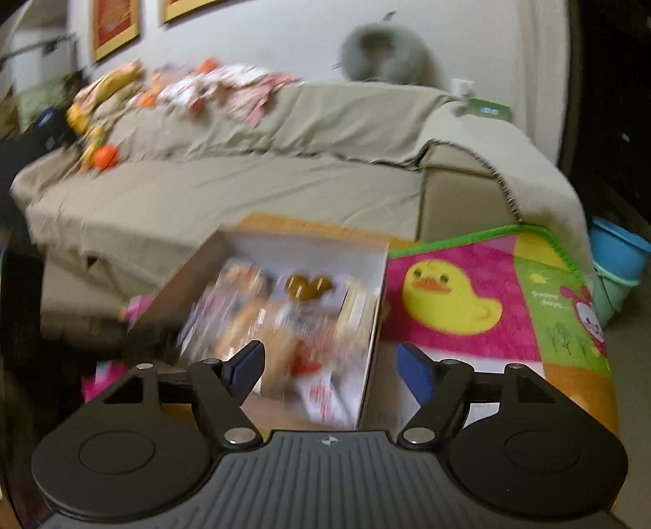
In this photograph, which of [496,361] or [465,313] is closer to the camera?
[496,361]

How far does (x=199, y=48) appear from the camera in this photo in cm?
114.1

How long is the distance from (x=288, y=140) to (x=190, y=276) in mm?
921

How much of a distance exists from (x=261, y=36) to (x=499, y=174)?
128.0 centimetres

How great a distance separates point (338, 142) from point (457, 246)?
744mm

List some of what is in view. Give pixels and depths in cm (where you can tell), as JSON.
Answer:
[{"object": "grey neck pillow", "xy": [387, 53], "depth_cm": 91.1}, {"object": "blue tub", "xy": [618, 248]}, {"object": "play mat", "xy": [467, 293], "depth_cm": 34.1}]

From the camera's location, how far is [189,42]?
1129mm

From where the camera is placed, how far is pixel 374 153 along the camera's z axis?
0.97 m

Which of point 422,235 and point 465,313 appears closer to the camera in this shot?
point 465,313

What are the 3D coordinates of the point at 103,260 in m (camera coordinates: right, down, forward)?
(-0.840, -0.050, 0.897)

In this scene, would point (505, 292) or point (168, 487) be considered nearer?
point (168, 487)

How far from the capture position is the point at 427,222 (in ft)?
1.44

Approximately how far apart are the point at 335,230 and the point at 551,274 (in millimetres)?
347

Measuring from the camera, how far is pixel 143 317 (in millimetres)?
228

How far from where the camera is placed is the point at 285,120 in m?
1.03

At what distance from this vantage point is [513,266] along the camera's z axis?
380mm

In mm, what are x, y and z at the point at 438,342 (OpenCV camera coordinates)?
(109, 68, 285)

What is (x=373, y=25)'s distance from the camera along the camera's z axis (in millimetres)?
857
